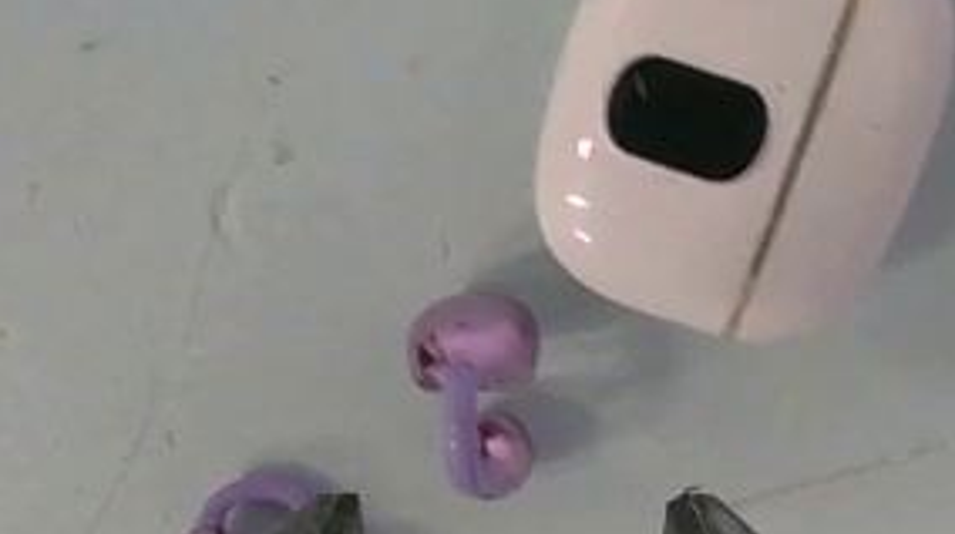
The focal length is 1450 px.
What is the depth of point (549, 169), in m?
0.176
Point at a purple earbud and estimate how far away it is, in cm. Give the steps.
Position in the image: (469, 340)
Endpoints: (472, 293), (472, 495)
Size in the image = 495 - 293 = 202 px
Physical size ≈ 2.8 cm
Distance = focal length × physical size / size in the image = 1450 × 2.8 / 202 = 20.1 cm
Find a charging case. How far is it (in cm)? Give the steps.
Position in the image: (748, 99)
Endpoints: (567, 51), (921, 168)
Size in the image = √((921 - 567)² + (168 - 51)²) = 373 px
Physical size ≈ 4.4 cm
Distance = focal length × physical size / size in the image = 1450 × 4.4 / 373 = 17.1 cm
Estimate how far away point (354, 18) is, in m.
0.192
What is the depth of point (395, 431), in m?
0.212
